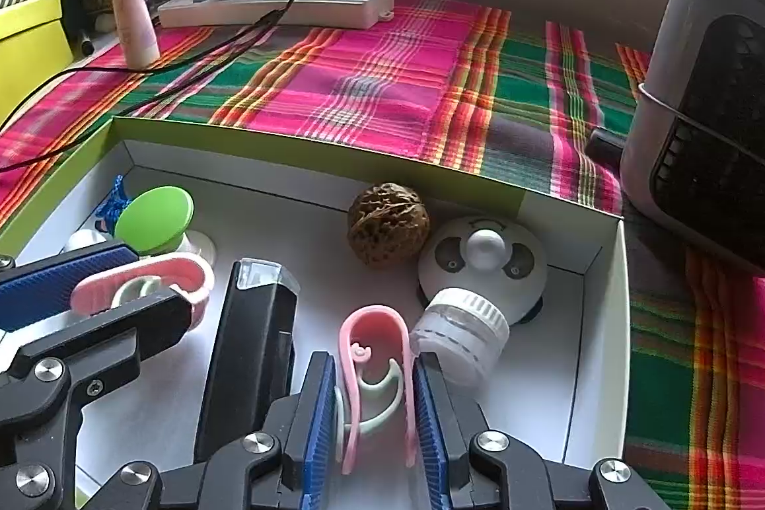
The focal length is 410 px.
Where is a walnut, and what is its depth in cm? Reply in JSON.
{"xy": [388, 226], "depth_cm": 13.4}
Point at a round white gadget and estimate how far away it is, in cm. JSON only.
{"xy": [482, 263], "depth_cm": 12.6}
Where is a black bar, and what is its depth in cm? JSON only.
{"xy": [251, 349], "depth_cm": 10.6}
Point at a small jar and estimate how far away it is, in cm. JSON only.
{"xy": [462, 332], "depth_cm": 11.0}
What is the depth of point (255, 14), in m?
0.319
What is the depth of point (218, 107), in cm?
22.8
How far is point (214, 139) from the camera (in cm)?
16.3
